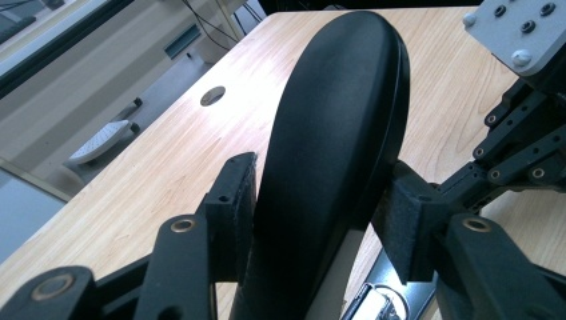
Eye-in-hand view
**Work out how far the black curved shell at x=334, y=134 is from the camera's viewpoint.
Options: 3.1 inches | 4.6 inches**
3.1 inches

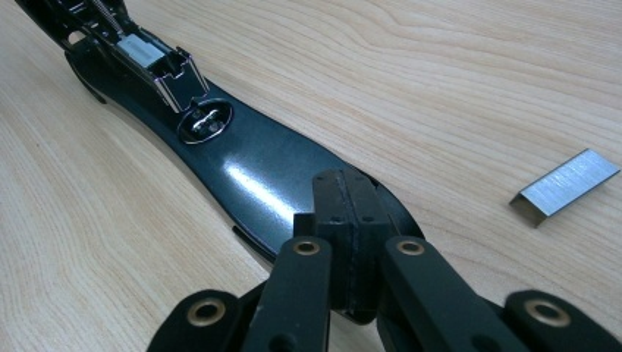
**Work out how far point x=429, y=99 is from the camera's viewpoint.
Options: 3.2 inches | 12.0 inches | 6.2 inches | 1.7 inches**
6.2 inches

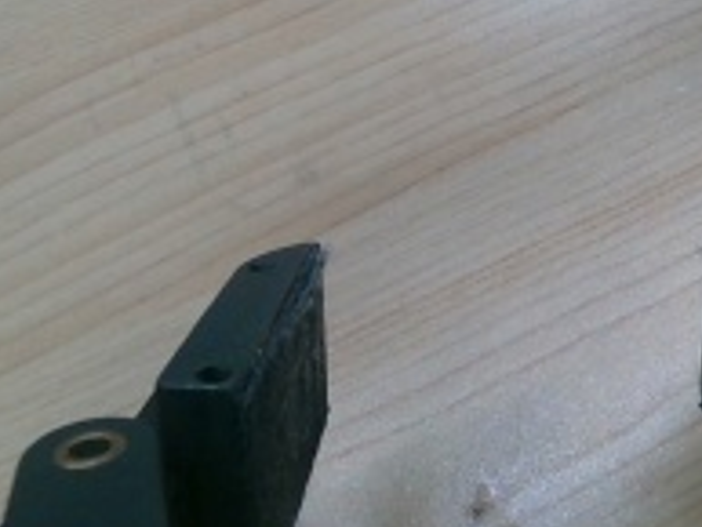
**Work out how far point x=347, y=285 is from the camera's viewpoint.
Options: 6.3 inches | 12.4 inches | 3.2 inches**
6.3 inches

